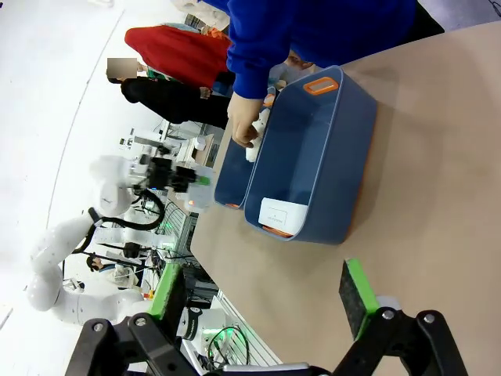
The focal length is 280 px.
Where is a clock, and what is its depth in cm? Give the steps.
Pixel: (282, 214)
Edges: (279, 231), (285, 201)
Apparent size = √((285 - 279)² + (231 - 201)²) = 31 px
Actual size ≈ 4.8 cm
Depth = focal length · actual size / apparent size = 280 · 4.8 / 31 = 43.4 cm
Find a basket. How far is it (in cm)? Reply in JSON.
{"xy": [333, 150], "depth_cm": 37.4}
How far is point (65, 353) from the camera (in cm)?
326.8
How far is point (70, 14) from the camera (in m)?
3.548
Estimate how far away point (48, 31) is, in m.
3.418
